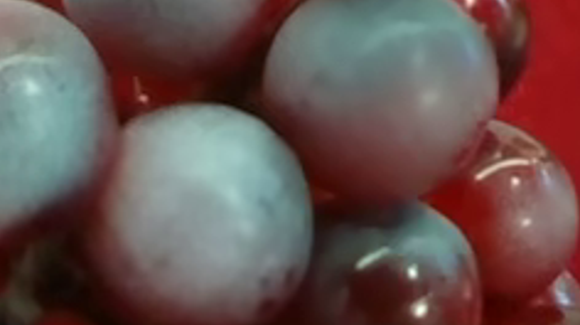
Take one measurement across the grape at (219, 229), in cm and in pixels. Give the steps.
Real size ≈ 1.6 cm
Edge pixels: (103, 186), (308, 263)
Size in the image = √((308 - 103)² + (263 - 186)²) = 219 px
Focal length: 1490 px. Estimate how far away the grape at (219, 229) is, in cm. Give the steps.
Depth = focal length · real size / size in the image = 1490 · 1.6 / 219 = 10.9 cm
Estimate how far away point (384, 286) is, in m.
0.113
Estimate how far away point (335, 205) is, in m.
0.120
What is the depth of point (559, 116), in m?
0.490
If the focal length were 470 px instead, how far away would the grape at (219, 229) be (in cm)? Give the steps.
Depth = focal length · real size / size in the image = 470 · 1.6 / 219 = 3.4 cm
